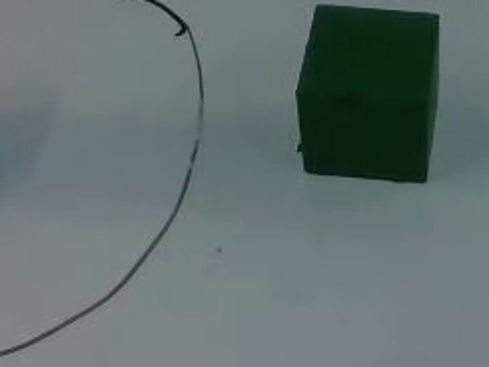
The green cube located at (368, 88) — how wide is it in reality?
A: 5 cm
B: 3 cm
-> A: 5 cm
